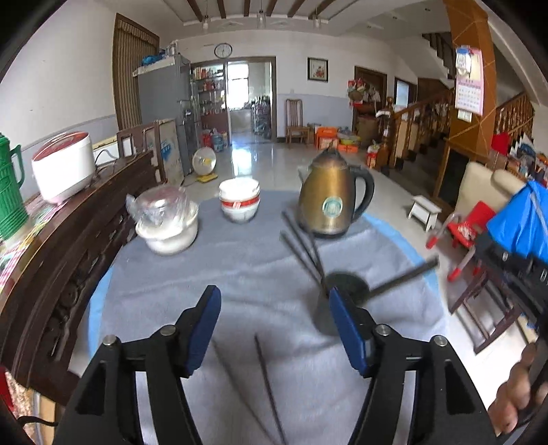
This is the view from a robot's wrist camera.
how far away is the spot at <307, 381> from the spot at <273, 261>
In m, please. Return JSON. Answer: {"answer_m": 0.288}
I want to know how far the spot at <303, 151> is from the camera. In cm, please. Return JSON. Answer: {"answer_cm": 376.1}
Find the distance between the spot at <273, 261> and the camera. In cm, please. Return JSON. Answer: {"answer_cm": 49.7}
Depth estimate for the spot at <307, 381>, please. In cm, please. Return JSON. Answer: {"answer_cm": 26.8}
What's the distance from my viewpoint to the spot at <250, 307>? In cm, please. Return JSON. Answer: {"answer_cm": 39.1}
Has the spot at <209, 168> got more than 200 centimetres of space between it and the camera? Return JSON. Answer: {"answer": true}
